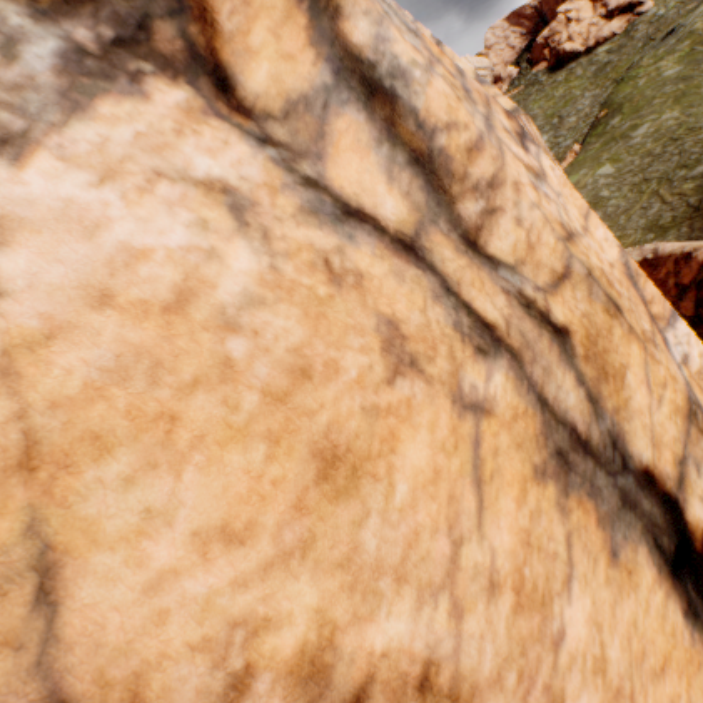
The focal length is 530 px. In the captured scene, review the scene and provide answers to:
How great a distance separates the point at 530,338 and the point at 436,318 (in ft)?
3.90

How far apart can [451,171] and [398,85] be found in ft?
3.12

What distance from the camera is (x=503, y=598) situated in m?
3.94

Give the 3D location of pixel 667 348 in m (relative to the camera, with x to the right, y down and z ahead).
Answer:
(4.45, -0.07, 7.38)

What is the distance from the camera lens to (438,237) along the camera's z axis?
4811 mm

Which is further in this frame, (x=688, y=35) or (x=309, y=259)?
(x=688, y=35)

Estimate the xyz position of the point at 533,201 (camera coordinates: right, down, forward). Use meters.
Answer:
(2.05, -1.70, 5.81)

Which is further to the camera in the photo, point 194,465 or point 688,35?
point 688,35

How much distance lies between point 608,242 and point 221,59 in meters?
5.95

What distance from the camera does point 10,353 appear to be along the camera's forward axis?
2.44 metres

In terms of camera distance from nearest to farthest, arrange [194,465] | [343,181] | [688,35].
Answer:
[194,465], [343,181], [688,35]

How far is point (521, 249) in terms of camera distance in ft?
18.1

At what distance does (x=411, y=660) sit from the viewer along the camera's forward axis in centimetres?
333

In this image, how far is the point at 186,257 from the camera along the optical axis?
10.4 feet

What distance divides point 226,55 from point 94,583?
3670 mm

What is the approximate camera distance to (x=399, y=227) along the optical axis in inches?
179

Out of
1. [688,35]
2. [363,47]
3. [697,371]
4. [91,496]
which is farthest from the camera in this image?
[688,35]

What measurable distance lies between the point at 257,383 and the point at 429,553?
5.37 ft

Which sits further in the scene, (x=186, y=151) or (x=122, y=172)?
(x=186, y=151)

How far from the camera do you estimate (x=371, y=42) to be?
4.81 m

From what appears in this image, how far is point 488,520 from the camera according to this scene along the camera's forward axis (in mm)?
4020

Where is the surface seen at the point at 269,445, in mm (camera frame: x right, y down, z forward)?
(-449, 507, 3035)

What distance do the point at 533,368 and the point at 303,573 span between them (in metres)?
2.86
